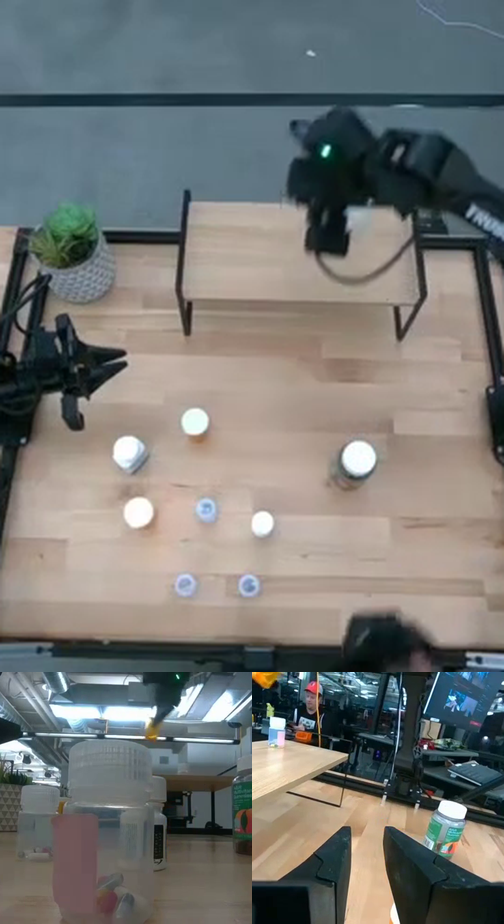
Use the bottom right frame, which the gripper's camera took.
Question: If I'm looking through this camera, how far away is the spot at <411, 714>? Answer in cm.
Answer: About 65 cm.

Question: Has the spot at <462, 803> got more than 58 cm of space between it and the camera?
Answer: Yes.

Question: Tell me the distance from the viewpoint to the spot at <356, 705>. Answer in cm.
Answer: About 281 cm.

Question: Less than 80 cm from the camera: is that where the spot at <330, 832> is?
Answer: Yes.

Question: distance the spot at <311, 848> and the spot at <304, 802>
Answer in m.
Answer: About 0.23 m.

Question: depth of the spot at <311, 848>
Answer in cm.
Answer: About 43 cm.

